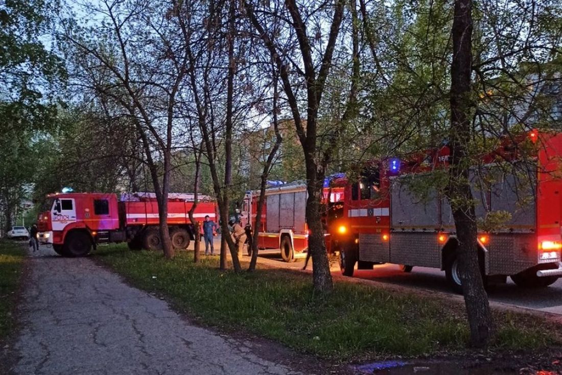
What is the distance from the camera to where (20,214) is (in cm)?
6141

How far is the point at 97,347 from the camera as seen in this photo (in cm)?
660

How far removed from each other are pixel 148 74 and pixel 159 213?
843 centimetres

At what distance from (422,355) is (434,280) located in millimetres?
8106

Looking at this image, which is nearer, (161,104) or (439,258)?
(439,258)

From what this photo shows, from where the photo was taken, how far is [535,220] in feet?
30.9

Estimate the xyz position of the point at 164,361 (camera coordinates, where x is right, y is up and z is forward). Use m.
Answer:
(-1.38, -2.06, 5.92)

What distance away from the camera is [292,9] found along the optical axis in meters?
8.34

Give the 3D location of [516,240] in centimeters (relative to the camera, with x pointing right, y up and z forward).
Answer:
(460, -103, 977)

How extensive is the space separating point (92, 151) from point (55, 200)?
6393mm

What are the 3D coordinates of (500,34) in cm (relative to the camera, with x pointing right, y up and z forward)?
(254, 177, 579)

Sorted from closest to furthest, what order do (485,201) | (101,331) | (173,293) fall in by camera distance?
(101,331) → (485,201) → (173,293)

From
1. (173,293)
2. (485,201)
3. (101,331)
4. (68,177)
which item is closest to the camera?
(101,331)

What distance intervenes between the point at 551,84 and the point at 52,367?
260 inches

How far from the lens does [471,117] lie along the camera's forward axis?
5.76 metres

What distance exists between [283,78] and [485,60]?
3.71 m

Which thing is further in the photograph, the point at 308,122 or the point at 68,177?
the point at 68,177

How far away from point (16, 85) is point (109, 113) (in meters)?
6.73

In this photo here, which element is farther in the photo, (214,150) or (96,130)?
(96,130)

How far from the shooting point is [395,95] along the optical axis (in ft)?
19.6

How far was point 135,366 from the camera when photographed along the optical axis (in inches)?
226

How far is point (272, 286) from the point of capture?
34.1 feet

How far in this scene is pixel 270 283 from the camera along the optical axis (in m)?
10.9
